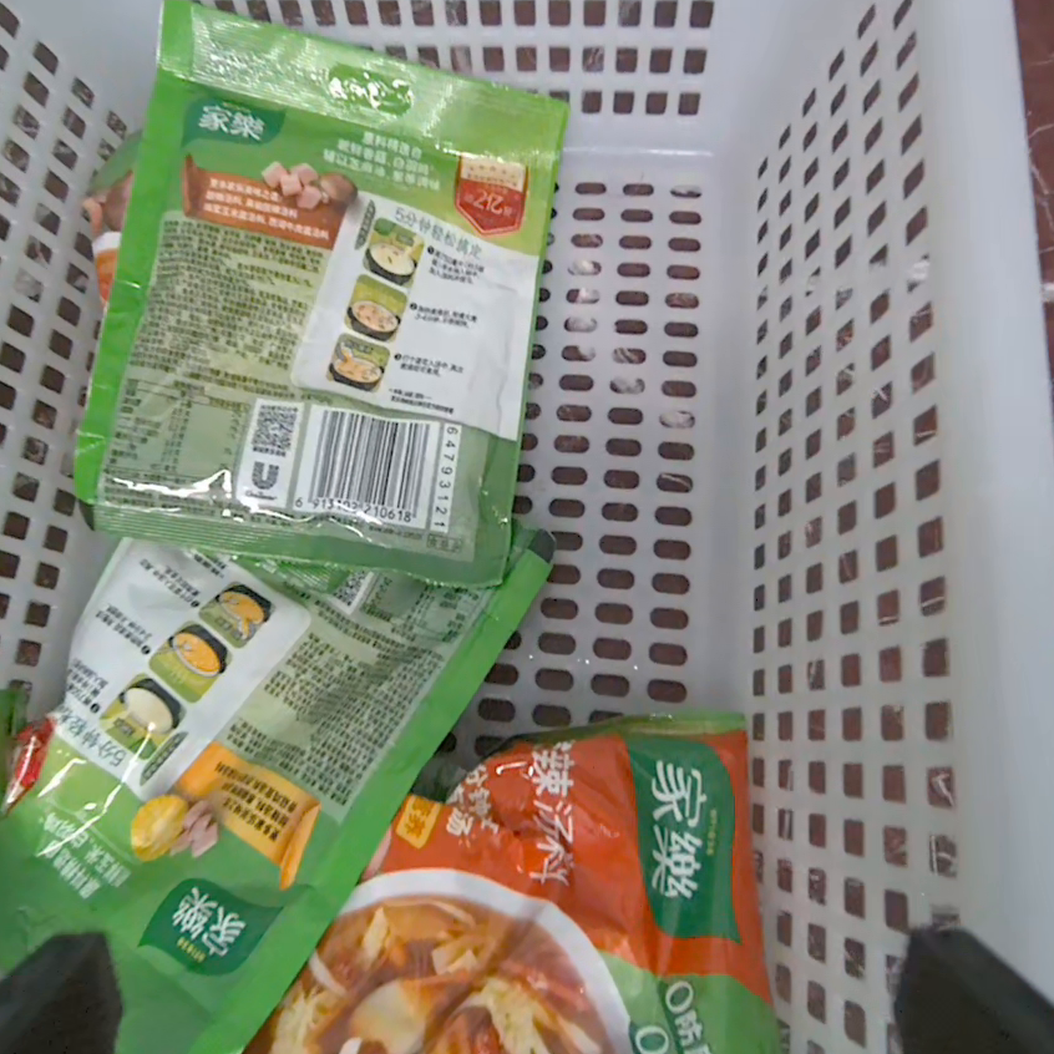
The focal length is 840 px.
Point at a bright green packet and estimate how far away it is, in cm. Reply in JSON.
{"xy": [300, 421], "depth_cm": 24.5}
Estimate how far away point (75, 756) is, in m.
0.217
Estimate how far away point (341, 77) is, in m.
0.264
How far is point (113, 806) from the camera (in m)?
0.218
